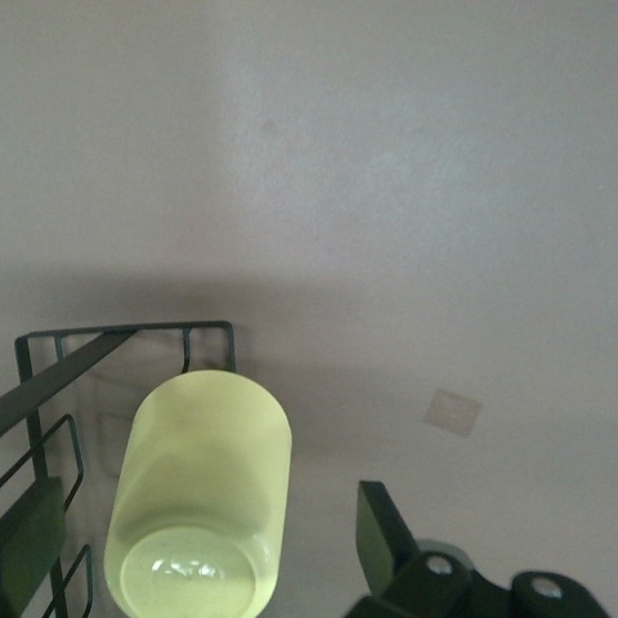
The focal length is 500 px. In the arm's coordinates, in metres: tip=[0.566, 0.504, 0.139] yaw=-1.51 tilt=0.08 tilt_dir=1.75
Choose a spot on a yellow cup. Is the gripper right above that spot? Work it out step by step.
Yellow cup: pixel (201, 502)
Spot straight below the gripper: (217, 486)
Error right in the picture ≈ -0.004 m
Error up in the picture ≈ -0.004 m
Picture right, in the arm's axes = (cos(yaw), sin(yaw)) = (cos(-1.51), sin(-1.51)) = (0.061, -0.998)
Picture up, in the arm's axes = (-sin(yaw), cos(yaw)) = (0.998, 0.061)
Move = error right · picture right + error up · picture up = -0.004 · (0.061, -0.998) + (-0.004) · (0.998, 0.061) = (-0.004, 0.004) m
New position = tip + move = (0.566, 0.504) + (-0.004, 0.004) = (0.562, 0.508) m
Distance to move = √((-0.004)² + 0.004²) = 0.006 m
Lined up (within 0.02 m)? 0.006 < 0.02, so yes
